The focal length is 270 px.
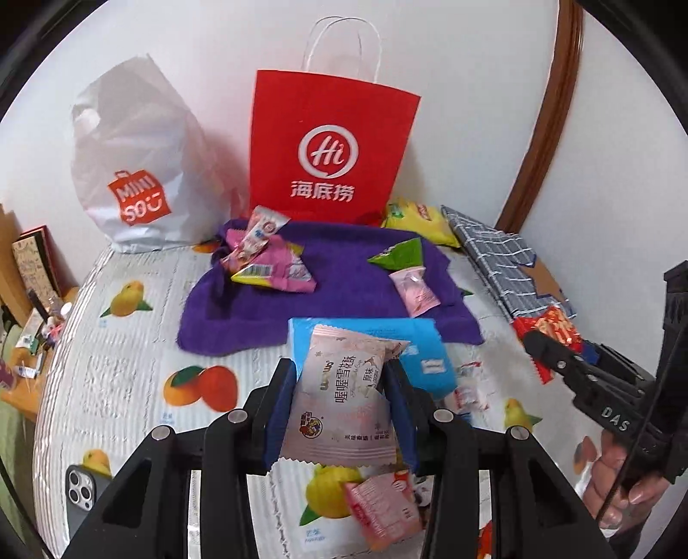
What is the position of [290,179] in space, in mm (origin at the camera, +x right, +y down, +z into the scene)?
(-72, -176, 360)

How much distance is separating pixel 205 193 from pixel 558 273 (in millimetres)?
775

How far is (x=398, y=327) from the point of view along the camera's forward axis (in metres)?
0.26

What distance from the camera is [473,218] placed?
64.0 centimetres

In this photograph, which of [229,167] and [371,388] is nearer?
[371,388]

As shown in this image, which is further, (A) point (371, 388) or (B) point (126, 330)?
(B) point (126, 330)

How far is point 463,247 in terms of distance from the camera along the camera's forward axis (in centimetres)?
49.7

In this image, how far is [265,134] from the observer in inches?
11.81

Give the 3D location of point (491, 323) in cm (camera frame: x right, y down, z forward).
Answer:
(24.5, 4.0, 37.4)

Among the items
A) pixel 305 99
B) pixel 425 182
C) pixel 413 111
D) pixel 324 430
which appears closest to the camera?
pixel 324 430

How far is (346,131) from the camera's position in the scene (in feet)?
1.03

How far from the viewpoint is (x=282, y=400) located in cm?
9.1

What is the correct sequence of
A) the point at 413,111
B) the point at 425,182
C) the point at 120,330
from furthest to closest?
the point at 425,182 → the point at 413,111 → the point at 120,330

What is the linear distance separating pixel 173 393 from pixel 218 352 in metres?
0.07

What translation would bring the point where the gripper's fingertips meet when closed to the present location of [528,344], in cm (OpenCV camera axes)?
(13.4, -0.2, 2.0)

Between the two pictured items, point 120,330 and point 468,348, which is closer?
point 120,330

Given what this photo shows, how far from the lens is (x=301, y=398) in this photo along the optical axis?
0.358 feet

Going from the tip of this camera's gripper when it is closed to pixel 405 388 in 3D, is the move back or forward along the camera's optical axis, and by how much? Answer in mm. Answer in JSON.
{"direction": "back", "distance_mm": 38}

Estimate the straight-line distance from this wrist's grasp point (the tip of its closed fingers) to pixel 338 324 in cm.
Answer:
11.5

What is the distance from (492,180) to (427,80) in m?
0.33

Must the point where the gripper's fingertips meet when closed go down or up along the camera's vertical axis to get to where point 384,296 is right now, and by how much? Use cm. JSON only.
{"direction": "up", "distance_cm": 3.8}

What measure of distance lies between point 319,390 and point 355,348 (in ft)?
0.09

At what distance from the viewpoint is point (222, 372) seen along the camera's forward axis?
24.7 cm

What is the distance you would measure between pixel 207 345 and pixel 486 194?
71.4 centimetres

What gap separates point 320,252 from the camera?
410mm

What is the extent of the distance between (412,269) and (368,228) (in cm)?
11.6

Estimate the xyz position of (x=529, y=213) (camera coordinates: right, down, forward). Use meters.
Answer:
(0.540, -0.242, 0.576)
